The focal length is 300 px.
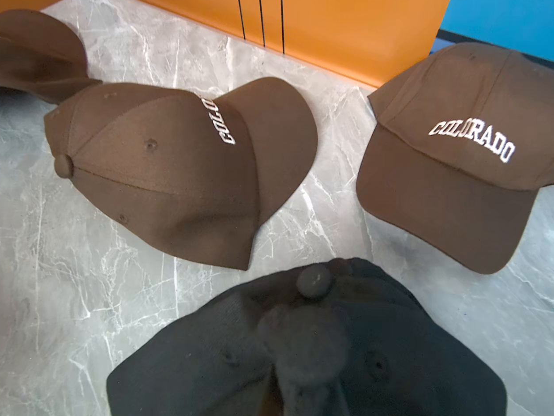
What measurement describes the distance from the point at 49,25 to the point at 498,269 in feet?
1.97

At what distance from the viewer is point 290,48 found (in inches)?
16.96

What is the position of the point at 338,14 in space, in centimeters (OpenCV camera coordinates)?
(7.8, -22.7, 35.3)

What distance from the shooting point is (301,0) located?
36.5 cm

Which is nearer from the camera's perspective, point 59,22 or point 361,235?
point 361,235

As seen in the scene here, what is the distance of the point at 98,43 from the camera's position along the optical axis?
1.443 ft

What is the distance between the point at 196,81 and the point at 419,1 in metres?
0.28

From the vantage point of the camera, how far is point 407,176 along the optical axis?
0.27m

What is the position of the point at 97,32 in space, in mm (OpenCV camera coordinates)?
(-269, -249, 456)

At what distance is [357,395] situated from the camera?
3.81 inches

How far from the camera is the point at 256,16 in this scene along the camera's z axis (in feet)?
1.38

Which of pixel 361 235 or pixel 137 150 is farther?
pixel 361 235

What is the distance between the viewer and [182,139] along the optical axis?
22.7 cm

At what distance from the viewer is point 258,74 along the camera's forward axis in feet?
1.29

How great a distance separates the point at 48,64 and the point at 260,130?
0.25 meters

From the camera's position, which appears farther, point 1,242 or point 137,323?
point 1,242

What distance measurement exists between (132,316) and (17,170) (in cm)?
20.8
